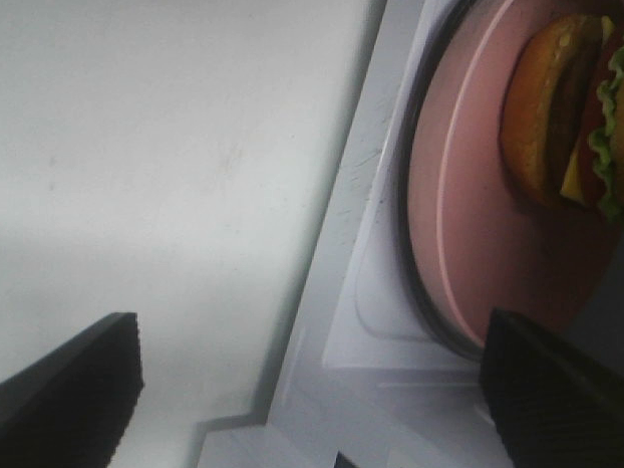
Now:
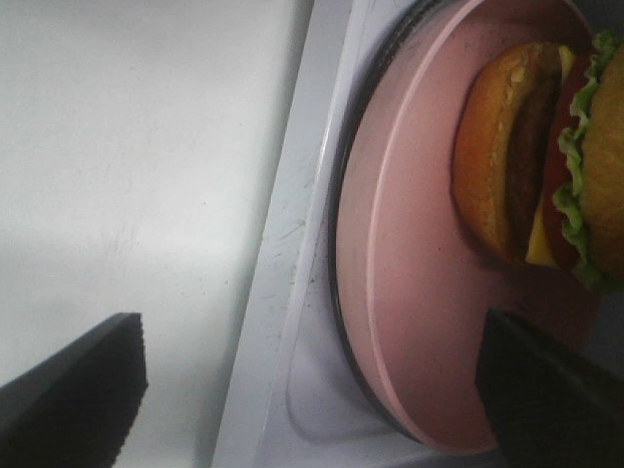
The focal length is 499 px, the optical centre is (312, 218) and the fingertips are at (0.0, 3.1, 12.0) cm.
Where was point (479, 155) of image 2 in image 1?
[527, 105]
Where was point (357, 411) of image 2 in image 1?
[406, 319]
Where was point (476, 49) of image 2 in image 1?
[529, 18]
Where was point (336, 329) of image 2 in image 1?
[396, 247]
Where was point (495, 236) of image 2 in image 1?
[534, 175]
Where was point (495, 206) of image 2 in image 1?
[537, 149]
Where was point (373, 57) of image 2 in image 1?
[448, 15]
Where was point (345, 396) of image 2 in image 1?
[399, 304]
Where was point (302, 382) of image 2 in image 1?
[367, 284]
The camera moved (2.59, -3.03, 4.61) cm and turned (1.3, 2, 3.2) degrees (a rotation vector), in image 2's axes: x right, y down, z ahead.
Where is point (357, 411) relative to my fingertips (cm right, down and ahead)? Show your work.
In image 1: (406, 319)
Lens distortion: small
With the camera's turn undone = (406, 319) rotated by (-1.3, -2, -3.2) degrees = (394, 325)
Shift in y = 325 − 411 = -86 px
Pixels from centre = 325 − 218 = 107 px
Depth = (focal length × move down − pixels from centre × move ahead) ÷ shift = (499 × (-3.03) − 107 × 4.61) ÷ (-86) = (-1511.97 − 493.27) ÷ (-86) = -2005.24 ÷ (-86) = 23.3 cm
Right of the camera = (x − centre x) × depth ÷ focal length = (357 − 312) × 23.3 ÷ 499 = 2.1 cm
Down from the camera = (y − centre y) × depth ÷ focal length = (411 − 218) × 23.3 ÷ 499 = 9.0 cm
From the fingertips = (right, down, depth) − fingertips = (2.1, 9.0, 23.3) − (0.0, 3.1, 12.0) = (2.1, 5.9, 11.3) cm
Would the fingertips close on that exact spot? no
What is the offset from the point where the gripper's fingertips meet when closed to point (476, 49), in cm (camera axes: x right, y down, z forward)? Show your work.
In image 1: (529, 18)
Lens distortion: small
With the camera's turn undone = (529, 18) rotated by (-1.3, -2, -3.2) degrees = (496, 23)
Shift in y = 23 − 49 = -26 px
Pixels from centre = 23 − 218 = -195 px
Depth = (focal length × move down − pixels from centre × move ahead) ÷ shift = (499 × (-3.03) − (-195) × 4.61) ÷ (-26) = (-1511.97 − (-898.95)) ÷ (-26) = -613.02 ÷ (-26) = 23.6 cm
Right of the camera = (x − centre x) × depth ÷ focal length = (476 − 312) × 23.6 ÷ 499 = 7.8 cm
Down from the camera = (y − centre y) × depth ÷ focal length = (49 − 218) × 23.6 ÷ 499 = -8.0 cm
From the fingertips = (right, down, depth) − fingertips = (7.8, -8.0, 23.6) − (0.0, 3.1, 12.0) = (7.8, -11.1, 11.6) cm
Would the fingertips close on that exact spot? no
